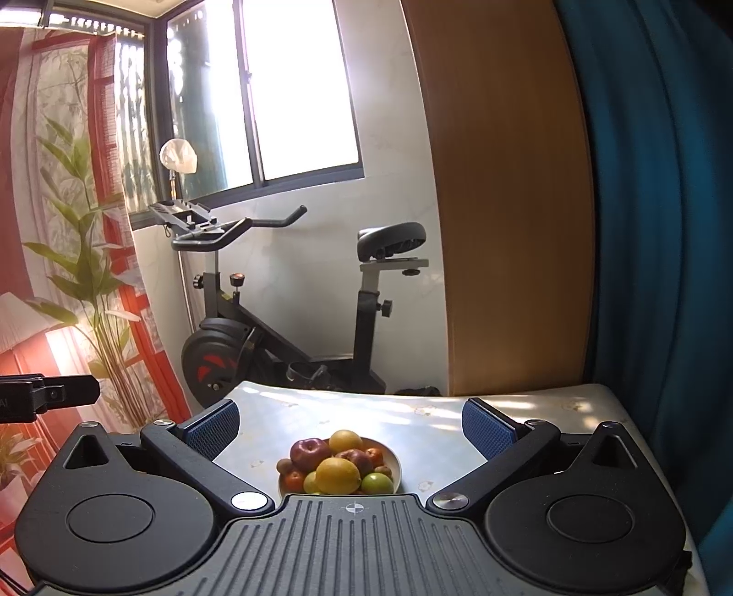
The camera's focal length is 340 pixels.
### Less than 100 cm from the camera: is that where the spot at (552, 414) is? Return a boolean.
True

